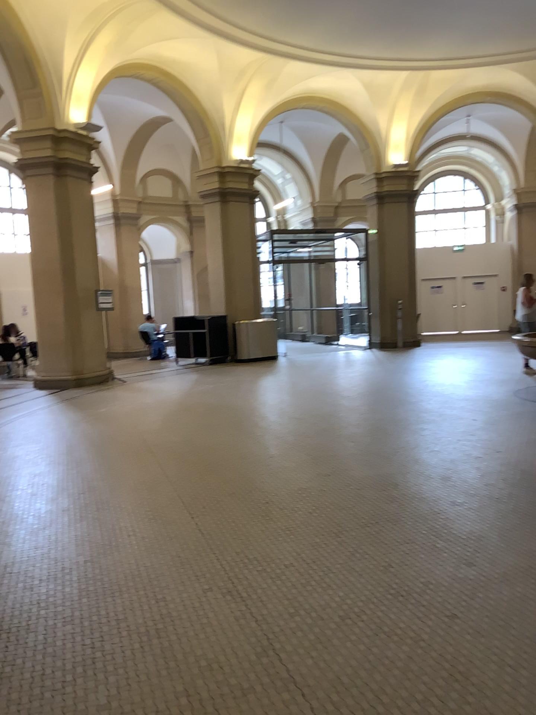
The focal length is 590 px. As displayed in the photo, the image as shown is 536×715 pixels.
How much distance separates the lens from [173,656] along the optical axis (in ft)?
7.95

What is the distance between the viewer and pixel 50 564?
11.0 feet

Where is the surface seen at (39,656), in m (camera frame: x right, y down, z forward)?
(-0.96, 1.25, 2.47)

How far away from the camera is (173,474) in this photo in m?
4.95

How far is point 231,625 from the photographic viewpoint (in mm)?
2629

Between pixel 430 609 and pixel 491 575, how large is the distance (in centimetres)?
49

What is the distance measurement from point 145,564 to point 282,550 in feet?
2.52

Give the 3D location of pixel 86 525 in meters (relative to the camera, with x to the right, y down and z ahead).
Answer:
(-1.21, 1.12, 3.93)

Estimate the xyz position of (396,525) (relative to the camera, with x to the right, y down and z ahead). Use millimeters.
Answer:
(789, 1052, 3688)

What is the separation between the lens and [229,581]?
3047 millimetres

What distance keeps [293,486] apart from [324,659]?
2.18m

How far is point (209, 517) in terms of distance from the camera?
398 cm

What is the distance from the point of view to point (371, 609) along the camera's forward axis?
272 cm

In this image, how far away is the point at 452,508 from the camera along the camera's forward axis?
392 cm

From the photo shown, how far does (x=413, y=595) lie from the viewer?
283cm
